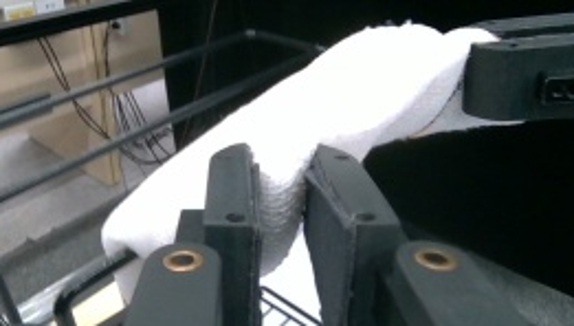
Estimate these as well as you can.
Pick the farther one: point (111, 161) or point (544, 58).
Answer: point (111, 161)
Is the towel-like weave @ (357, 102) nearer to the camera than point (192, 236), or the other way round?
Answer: point (192, 236)
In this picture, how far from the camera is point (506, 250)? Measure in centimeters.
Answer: 111.2 cm
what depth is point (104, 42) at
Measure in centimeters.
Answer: 141.1 cm
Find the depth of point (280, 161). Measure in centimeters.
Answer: 10.2 cm
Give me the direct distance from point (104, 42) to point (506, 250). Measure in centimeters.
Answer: 121.9 cm
